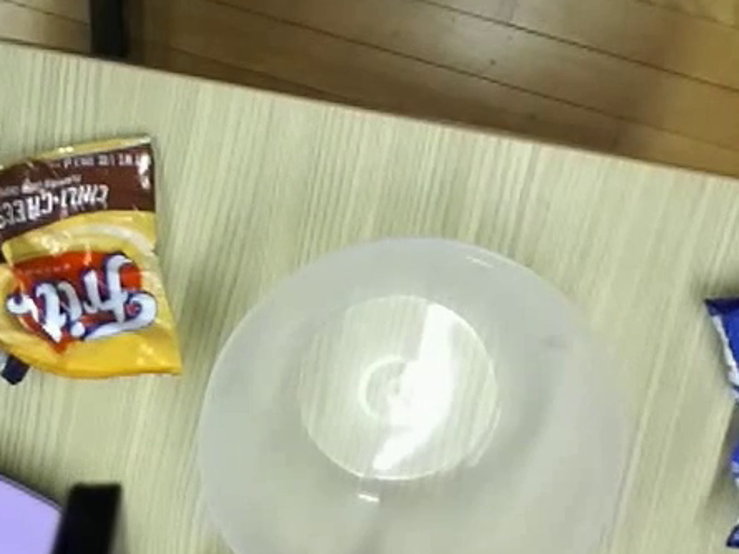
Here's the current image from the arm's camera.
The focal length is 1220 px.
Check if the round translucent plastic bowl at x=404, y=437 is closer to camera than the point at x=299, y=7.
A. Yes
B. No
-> A
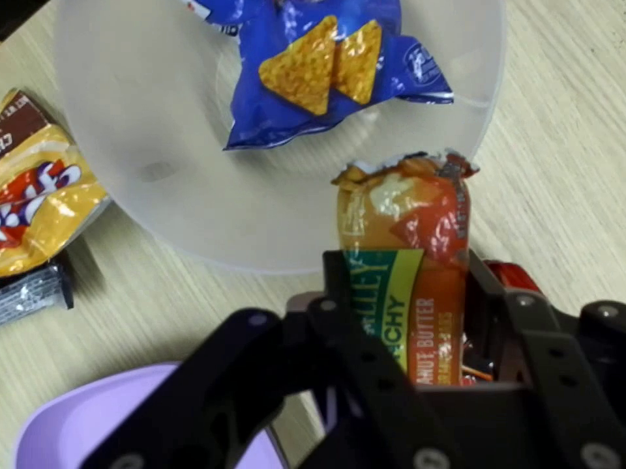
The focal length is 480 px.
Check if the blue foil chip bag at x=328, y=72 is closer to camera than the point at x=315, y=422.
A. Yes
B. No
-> A
